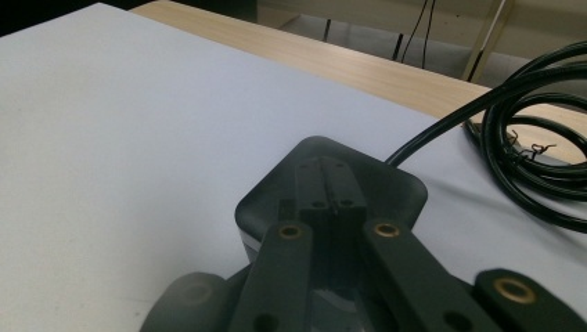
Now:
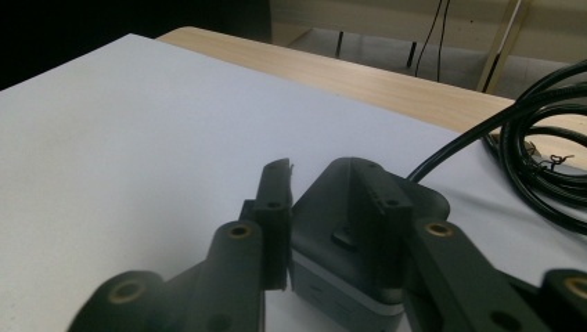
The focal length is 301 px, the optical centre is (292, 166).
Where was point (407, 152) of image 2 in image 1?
[387, 138]
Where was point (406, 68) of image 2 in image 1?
[392, 60]
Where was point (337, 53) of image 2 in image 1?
[324, 39]
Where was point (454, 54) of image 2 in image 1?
[439, 48]
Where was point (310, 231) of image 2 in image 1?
[272, 216]
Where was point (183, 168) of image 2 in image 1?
[146, 146]
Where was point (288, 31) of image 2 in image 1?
[275, 16]
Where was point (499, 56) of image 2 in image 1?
[482, 52]
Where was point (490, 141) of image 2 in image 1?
[472, 129]
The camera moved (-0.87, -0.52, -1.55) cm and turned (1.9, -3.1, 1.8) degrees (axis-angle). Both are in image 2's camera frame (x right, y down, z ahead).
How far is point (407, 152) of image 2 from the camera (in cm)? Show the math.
Match in image 1: (387, 138)
Lens distortion: small
Corrected for the turn = (387, 138) rotated by (-1.9, 3.1, -1.8) degrees = (404, 144)
Parallax in y = 144 - 152 = -8 px, too small to triangulate
Depth by eye ≈ 23.3 cm
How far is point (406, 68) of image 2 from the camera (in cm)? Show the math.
Match in image 1: (392, 60)
Lens distortion: small
Corrected for the turn = (392, 60) rotated by (-1.9, 3.1, -1.8) degrees = (406, 66)
Parallax in y = 66 - 68 = -2 px, too small to triangulate
Depth by eye ≈ 142.0 cm
